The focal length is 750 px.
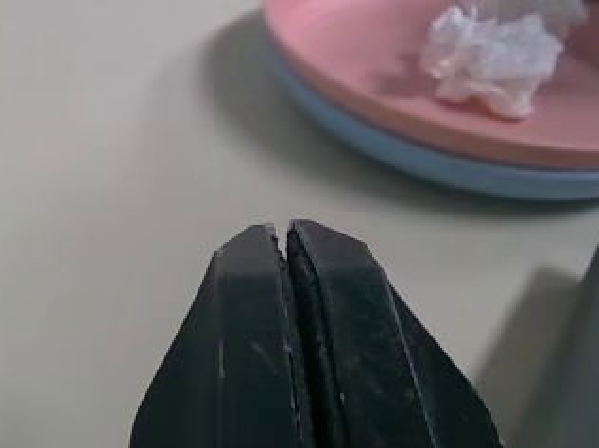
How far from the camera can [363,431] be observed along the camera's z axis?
0.062 metres

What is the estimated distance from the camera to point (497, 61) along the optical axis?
0.304m

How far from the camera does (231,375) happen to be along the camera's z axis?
0.066m

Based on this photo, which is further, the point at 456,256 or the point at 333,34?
the point at 333,34

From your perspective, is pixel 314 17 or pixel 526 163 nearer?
pixel 526 163

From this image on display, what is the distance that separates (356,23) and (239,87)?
75 millimetres

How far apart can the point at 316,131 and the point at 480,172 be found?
65 millimetres

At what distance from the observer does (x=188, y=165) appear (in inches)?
10.69

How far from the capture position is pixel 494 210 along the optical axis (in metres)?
0.272

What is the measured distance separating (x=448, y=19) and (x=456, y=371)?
26.1 cm

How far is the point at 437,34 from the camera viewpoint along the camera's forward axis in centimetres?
31.1

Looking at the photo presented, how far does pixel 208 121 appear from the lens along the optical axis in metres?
0.294

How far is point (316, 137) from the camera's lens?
293 millimetres

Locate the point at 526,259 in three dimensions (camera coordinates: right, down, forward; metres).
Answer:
(0.074, 0.012, 0.256)

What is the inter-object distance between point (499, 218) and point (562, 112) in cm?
7.7

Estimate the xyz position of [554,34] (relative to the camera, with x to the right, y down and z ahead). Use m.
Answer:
(0.106, -0.079, 0.321)

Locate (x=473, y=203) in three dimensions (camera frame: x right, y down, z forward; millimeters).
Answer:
(61, -8, 274)

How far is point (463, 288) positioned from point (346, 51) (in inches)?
5.30

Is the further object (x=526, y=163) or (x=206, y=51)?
(x=206, y=51)

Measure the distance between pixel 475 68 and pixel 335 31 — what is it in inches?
2.76

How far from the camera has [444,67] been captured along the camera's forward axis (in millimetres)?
306
